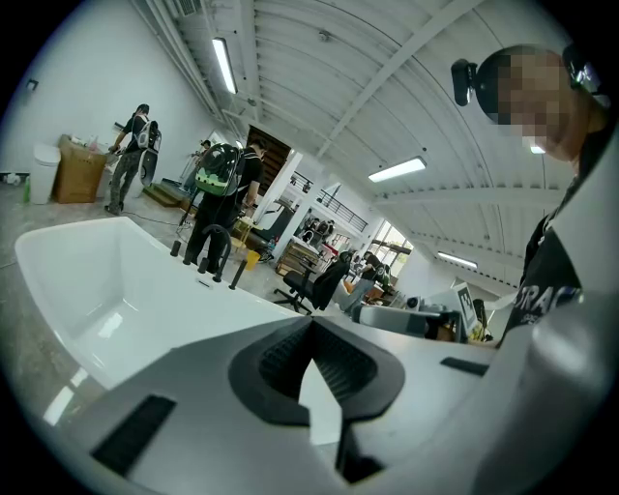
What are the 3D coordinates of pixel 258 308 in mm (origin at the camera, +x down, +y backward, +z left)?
(330, -718, 265)

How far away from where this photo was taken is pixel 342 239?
4430mm

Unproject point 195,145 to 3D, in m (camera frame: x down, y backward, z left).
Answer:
(-2.511, -2.667, 2.800)

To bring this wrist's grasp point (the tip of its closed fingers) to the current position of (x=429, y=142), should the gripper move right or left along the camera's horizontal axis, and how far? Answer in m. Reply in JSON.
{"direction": "right", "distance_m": 1.353}

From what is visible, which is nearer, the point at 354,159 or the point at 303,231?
the point at 354,159

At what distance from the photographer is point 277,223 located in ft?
10.82

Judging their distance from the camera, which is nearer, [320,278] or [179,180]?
[320,278]

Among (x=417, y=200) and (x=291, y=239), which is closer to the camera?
(x=417, y=200)

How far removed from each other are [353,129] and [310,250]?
2228 millimetres

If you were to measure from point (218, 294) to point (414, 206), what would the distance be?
3306 mm

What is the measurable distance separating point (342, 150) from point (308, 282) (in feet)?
7.37

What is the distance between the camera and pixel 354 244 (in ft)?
14.37

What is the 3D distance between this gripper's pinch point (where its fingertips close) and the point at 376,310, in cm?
5.9

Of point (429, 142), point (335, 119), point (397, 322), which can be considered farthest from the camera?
point (335, 119)

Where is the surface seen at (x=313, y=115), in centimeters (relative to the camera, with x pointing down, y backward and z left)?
(-202.5, -181.9, -7.6)

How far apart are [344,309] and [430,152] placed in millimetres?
2767

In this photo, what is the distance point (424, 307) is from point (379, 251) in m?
4.53

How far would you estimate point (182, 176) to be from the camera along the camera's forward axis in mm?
2829

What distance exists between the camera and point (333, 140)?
2.09 m

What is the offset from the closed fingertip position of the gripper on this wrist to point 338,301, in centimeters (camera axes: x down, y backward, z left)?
(96.4, -249.5, -55.0)

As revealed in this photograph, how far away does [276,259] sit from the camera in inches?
120.37

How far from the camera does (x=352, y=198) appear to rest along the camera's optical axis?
4244mm

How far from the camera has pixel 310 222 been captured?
3.29 meters

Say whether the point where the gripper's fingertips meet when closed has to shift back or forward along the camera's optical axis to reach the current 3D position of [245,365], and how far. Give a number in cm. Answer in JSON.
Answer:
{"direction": "back", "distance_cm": 6.2}

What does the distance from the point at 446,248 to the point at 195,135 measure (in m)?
6.47

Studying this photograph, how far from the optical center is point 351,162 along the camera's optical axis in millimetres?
2563

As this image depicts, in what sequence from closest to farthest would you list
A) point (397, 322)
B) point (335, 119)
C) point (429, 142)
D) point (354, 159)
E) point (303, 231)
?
point (397, 322) → point (429, 142) → point (335, 119) → point (354, 159) → point (303, 231)
